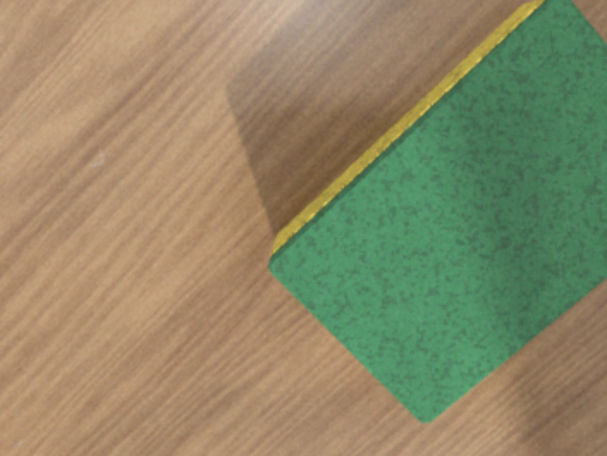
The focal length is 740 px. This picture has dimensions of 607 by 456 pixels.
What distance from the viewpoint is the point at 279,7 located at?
20.7 centimetres

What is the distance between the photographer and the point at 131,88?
212 millimetres

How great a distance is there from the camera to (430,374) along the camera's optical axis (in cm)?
19.6

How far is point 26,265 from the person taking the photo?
224 mm

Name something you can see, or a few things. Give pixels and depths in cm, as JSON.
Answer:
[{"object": "sponge", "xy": [489, 209], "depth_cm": 18.6}]

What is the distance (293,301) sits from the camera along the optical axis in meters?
0.224

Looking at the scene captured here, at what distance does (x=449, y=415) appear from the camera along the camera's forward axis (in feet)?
0.758

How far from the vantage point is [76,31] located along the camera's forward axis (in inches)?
8.24

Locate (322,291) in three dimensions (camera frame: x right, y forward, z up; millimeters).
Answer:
(5, 192, -17)

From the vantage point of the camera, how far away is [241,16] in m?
0.207

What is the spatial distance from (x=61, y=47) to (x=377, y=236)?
104 mm

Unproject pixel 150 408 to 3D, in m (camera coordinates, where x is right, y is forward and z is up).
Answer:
(-0.049, 0.233, -0.058)
